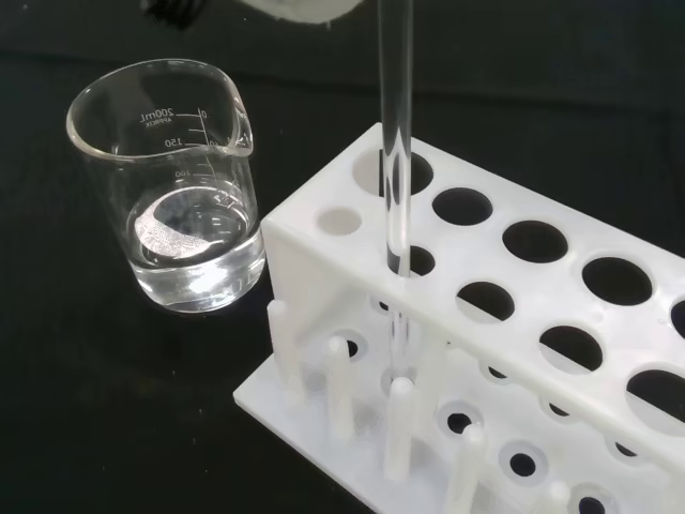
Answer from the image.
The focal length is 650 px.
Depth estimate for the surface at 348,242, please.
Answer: 22.4 centimetres, roughly.
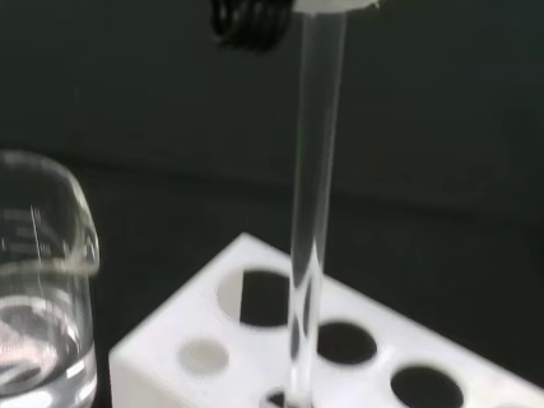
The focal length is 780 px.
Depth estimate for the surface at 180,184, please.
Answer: 44.2 centimetres, roughly.
